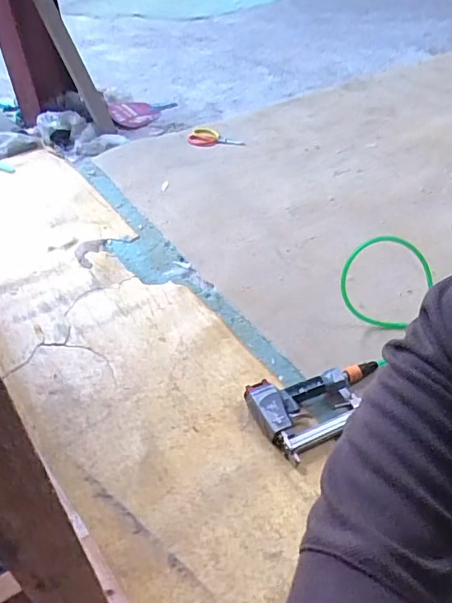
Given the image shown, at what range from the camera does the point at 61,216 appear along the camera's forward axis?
1238mm

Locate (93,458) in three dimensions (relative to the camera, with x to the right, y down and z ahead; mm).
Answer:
(-209, 249, 763)

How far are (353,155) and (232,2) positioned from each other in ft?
3.444

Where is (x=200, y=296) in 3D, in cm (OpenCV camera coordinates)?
(-5.4, -1.0, 103.8)

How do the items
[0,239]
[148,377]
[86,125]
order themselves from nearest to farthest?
1. [148,377]
2. [0,239]
3. [86,125]

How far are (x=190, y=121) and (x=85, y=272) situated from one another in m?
0.784

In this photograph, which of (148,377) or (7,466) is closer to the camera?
(7,466)

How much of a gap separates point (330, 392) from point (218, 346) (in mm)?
232

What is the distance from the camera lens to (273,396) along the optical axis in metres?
0.791

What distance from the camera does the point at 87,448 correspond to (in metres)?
0.776

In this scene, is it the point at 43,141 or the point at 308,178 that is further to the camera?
the point at 43,141

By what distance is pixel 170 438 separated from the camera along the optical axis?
31.03 inches

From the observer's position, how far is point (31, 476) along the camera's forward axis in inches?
10.26

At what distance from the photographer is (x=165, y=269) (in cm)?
110.5

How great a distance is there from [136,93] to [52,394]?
4.231 ft

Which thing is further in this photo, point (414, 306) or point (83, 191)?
point (83, 191)

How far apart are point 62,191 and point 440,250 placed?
3.209ft

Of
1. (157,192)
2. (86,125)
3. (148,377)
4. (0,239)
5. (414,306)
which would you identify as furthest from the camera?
(86,125)

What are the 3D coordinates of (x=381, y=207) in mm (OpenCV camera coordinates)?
(390, -235, 1211)

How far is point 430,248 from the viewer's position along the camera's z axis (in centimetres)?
110.2

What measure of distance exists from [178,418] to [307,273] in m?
0.439

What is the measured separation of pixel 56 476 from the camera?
73.6 centimetres

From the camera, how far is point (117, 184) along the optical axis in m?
1.347
